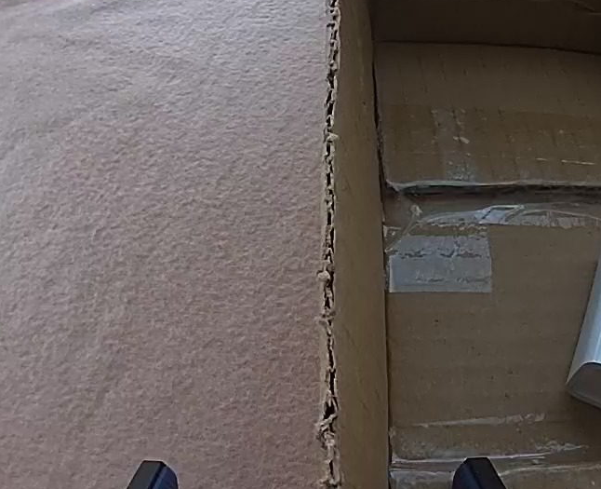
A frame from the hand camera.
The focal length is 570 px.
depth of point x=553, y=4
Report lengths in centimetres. 19.5 centimetres.
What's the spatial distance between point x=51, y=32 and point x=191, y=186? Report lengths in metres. 0.147 metres.
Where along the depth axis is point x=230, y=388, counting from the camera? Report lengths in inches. 5.7 inches.
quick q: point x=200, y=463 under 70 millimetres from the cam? No.
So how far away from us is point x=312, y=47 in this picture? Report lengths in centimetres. 22.3 centimetres.
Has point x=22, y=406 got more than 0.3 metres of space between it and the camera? No.
